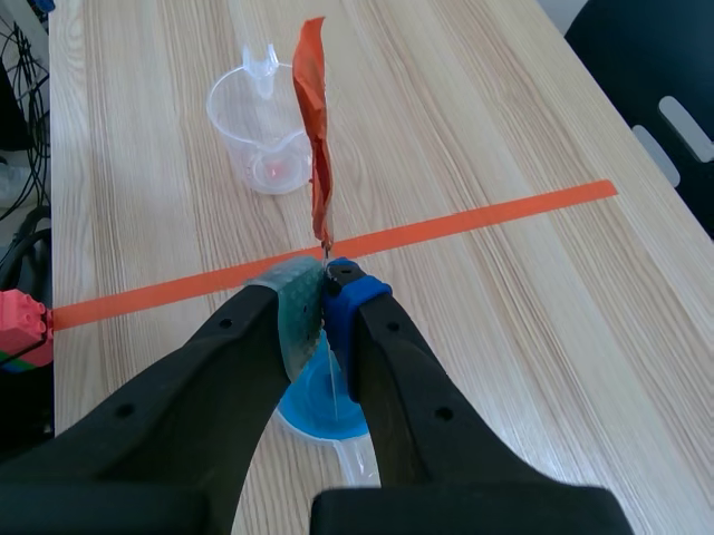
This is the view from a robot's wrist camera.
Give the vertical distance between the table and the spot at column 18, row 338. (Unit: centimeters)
2.2

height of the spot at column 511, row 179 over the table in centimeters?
0.0

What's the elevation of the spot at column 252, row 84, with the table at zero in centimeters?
6.6

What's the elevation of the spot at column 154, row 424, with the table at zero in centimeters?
28.5

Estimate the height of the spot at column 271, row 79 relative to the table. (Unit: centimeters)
6.9

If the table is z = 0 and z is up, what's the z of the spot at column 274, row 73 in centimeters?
7.5

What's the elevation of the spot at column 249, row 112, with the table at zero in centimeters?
4.5

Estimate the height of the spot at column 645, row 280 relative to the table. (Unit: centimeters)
0.0

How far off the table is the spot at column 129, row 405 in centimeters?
28.1

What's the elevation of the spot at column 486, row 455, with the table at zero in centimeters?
28.7

